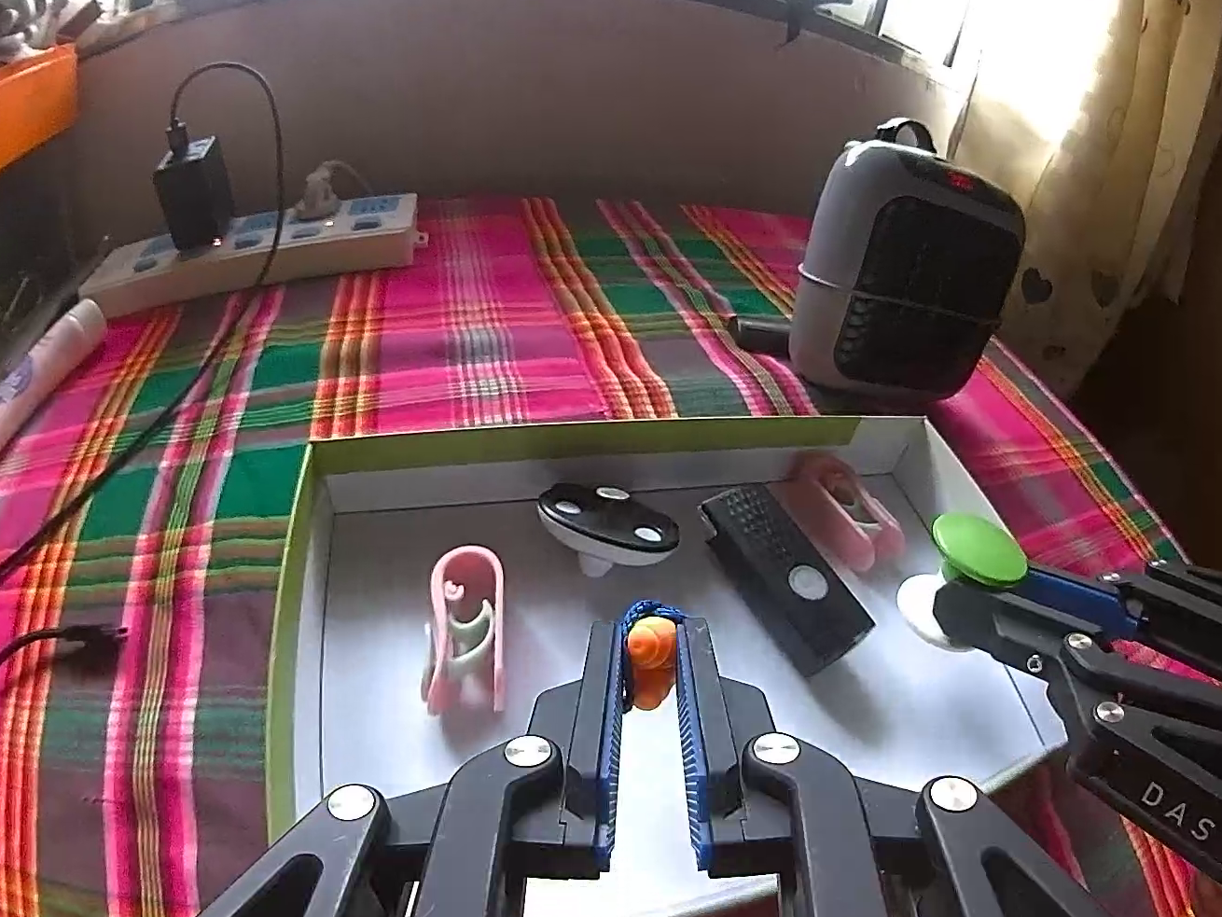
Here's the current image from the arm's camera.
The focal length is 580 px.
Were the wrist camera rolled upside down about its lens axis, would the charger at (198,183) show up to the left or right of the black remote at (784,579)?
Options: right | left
right

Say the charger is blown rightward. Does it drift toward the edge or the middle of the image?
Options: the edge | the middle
the middle

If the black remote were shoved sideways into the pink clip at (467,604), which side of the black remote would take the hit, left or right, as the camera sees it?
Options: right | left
left

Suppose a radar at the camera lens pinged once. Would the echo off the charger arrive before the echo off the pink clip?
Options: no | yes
no

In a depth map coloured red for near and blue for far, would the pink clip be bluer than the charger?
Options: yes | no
no

